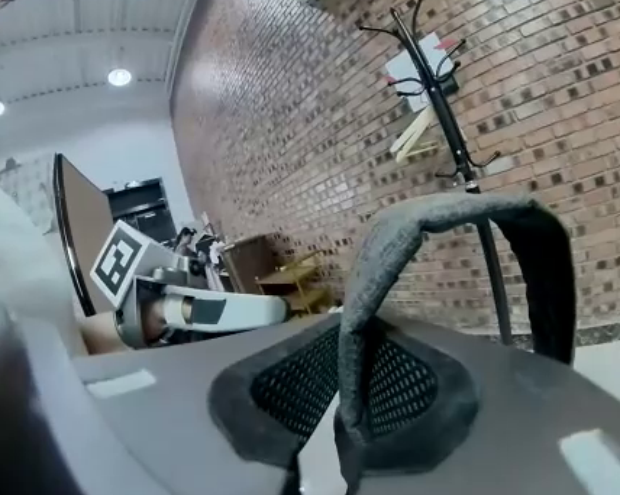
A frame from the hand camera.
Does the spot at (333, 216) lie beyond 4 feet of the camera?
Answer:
yes
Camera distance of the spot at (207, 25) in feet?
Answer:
7.5
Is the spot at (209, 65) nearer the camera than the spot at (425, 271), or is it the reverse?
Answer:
spot at (425, 271)
